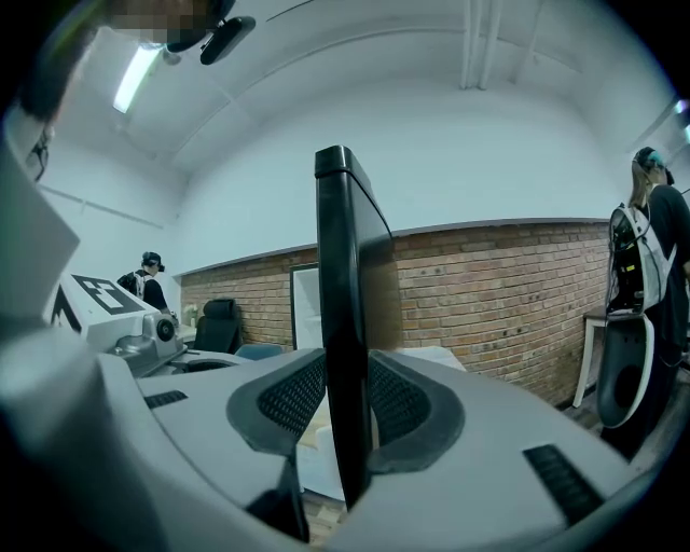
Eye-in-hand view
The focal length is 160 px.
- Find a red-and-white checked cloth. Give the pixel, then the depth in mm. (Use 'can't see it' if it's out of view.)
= can't see it
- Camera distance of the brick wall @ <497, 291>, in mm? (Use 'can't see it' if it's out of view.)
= 755
